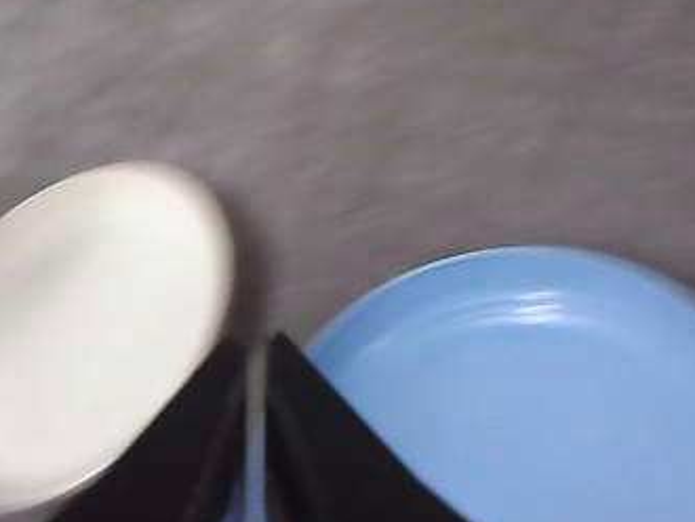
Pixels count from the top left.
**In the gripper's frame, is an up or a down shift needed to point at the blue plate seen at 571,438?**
The gripper should go down.

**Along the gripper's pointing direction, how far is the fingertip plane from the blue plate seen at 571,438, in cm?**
The blue plate seen at 571,438: 18.8 cm.

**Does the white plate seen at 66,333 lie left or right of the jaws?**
Left, I think.

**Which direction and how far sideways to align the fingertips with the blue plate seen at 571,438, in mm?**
Estimate: 120 mm right.

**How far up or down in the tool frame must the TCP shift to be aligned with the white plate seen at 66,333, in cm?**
It's 21.0 cm down in the gripper's frame.

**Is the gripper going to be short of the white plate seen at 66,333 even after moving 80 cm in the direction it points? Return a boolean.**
False

